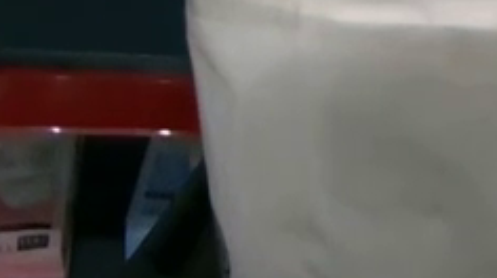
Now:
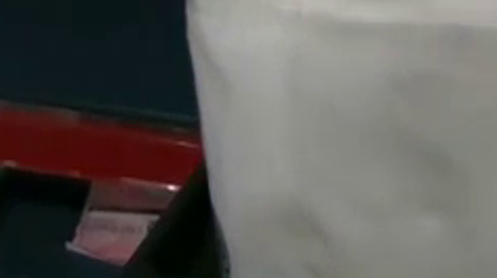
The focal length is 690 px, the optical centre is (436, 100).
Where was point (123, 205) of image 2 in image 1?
out of view
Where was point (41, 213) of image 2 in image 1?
out of view
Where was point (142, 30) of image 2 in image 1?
out of view
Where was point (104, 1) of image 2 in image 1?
out of view
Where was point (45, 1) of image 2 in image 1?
out of view
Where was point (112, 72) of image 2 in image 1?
out of view
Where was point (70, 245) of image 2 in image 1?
out of view
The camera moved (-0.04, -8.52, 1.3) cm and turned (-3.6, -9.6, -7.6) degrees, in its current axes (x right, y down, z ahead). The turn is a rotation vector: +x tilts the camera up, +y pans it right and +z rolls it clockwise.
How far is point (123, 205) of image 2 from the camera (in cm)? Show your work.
Same point in image 1: out of view, so can't triangulate
Estimated depth ≈ 72.2 cm
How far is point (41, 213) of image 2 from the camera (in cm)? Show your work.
Same point in image 1: out of view, so can't triangulate
Estimated depth ≈ 73.8 cm
